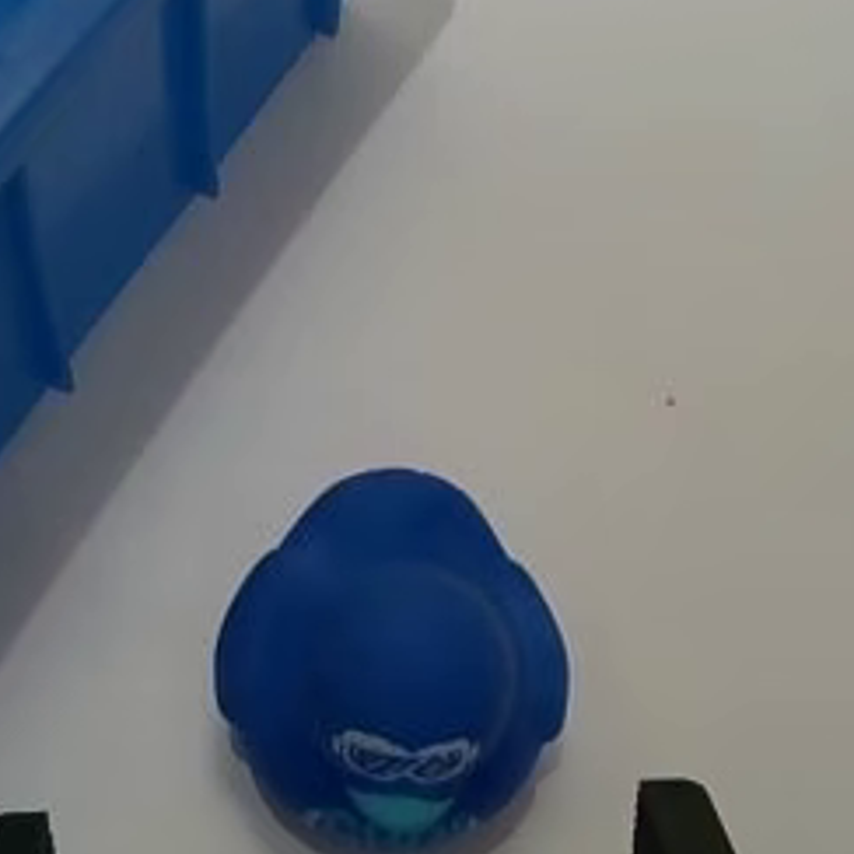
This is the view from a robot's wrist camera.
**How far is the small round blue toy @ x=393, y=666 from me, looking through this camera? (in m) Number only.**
0.163

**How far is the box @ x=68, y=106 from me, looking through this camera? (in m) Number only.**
0.175

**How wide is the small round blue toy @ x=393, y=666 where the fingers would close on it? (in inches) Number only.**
1.8

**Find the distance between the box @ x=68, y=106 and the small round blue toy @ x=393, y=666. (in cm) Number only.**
8.1

